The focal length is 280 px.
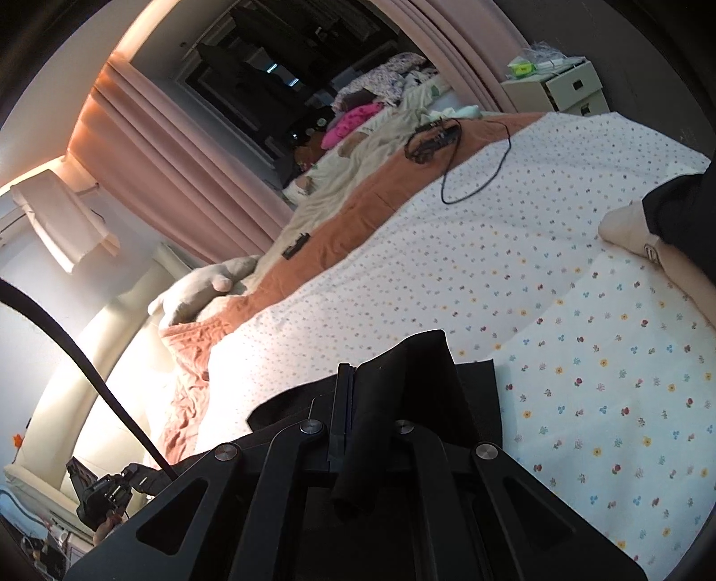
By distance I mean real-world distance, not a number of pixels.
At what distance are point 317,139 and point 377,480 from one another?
75.11 inches

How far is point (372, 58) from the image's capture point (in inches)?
52.93

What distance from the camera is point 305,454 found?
7.3 cm

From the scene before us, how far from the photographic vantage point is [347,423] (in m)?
0.087

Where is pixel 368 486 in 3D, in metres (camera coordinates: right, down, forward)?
(0.004, 0.050, 0.064)

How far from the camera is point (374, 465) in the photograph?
6.8cm

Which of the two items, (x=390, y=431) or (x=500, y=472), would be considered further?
(x=390, y=431)

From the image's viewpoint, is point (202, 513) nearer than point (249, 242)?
Yes

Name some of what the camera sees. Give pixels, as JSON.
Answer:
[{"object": "black cable", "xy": [90, 371]}]

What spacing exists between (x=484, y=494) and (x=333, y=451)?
46 millimetres

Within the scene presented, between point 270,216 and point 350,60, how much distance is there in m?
1.179

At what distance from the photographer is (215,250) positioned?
1.662 metres

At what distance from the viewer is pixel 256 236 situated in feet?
5.211

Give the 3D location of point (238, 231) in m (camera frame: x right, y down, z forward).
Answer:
(-0.711, -0.416, 1.578)

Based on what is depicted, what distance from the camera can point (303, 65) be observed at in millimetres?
1354

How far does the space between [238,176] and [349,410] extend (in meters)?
1.592

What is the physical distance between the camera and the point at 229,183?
1.390 metres

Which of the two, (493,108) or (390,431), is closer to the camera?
(390,431)
